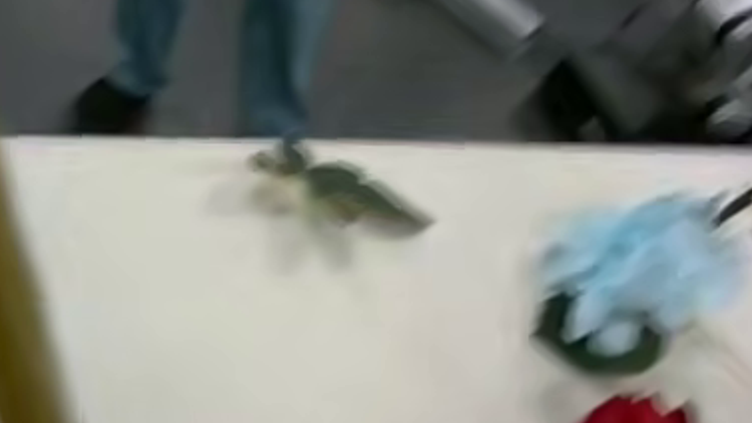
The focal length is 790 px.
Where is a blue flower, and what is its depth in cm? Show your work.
Pixel: (669, 264)
Edge pixels: (572, 295), (727, 233)
Size in pixels = sqrt((727 - 572)^2 + (295 - 233)^2) = 167 px
Physical size: about 12.2 cm
Distance = focal length * physical size / size in pixels = 790 * 12.2 / 167 = 57.7 cm
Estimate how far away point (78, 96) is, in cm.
165.0
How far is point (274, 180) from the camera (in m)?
0.524
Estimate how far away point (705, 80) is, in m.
2.241
